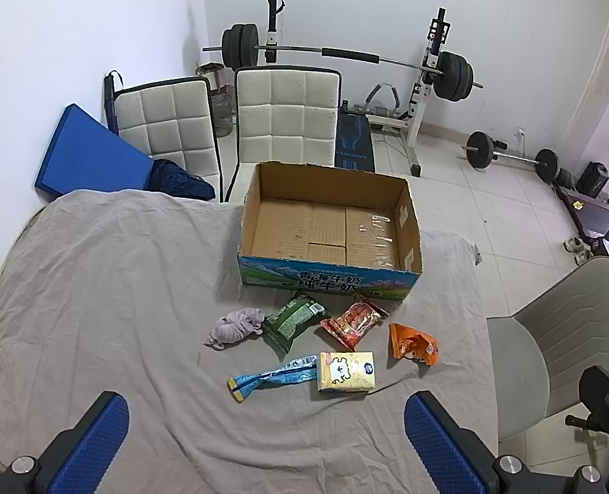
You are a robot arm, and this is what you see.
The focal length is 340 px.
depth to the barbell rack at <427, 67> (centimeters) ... 180
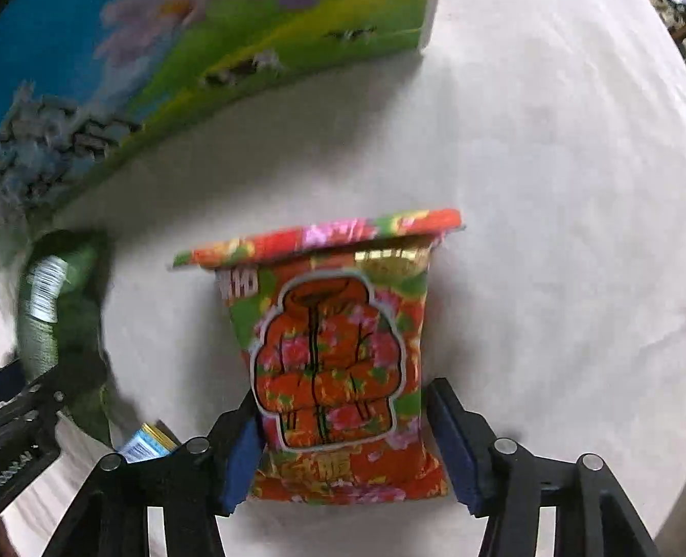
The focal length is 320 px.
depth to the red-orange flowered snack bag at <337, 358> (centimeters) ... 9
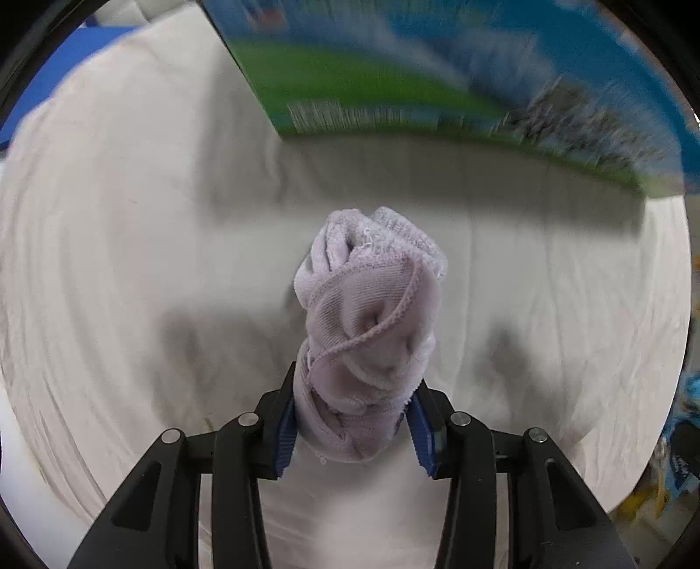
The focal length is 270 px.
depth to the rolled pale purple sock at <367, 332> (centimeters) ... 8
